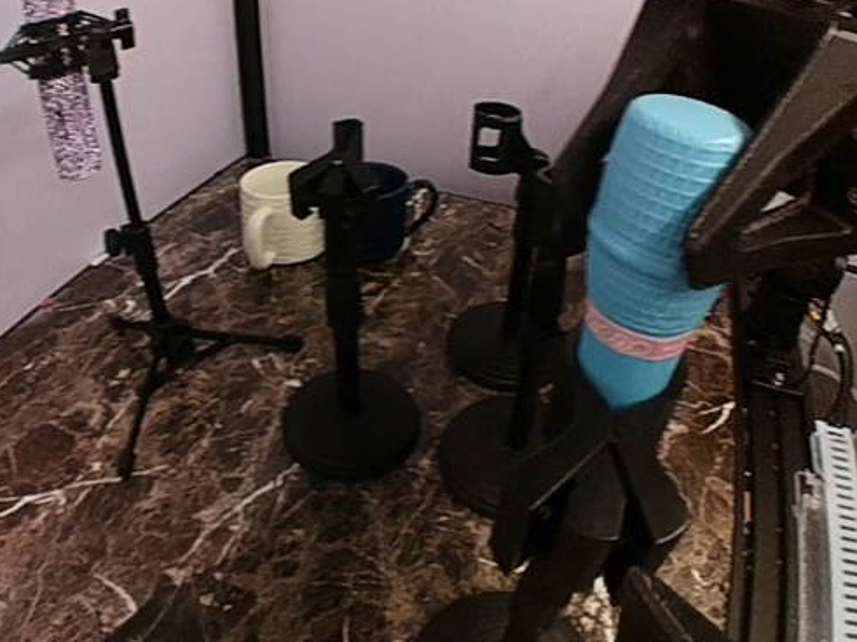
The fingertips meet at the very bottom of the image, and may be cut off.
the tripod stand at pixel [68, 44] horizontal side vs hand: left
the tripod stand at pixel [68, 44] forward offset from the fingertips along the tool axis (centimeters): 31.9
